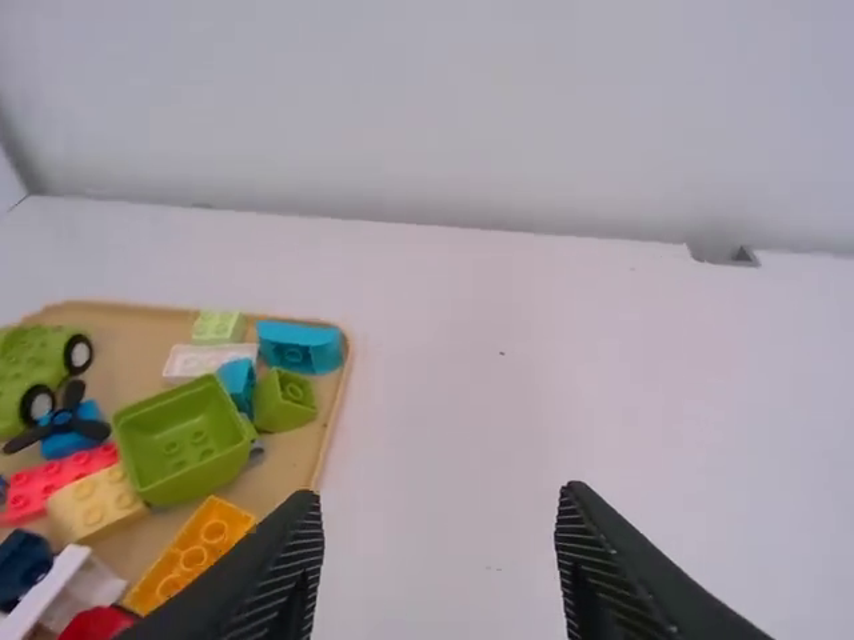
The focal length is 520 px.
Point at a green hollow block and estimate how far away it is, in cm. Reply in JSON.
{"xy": [184, 442], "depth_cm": 32.7}
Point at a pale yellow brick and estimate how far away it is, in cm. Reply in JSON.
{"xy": [98, 504], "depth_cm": 29.1}
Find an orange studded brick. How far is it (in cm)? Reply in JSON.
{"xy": [202, 547], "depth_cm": 27.8}
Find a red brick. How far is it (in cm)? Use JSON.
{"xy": [60, 482], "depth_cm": 31.1}
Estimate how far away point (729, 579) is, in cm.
29.8
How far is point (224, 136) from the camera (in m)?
0.531
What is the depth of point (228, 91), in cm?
50.0
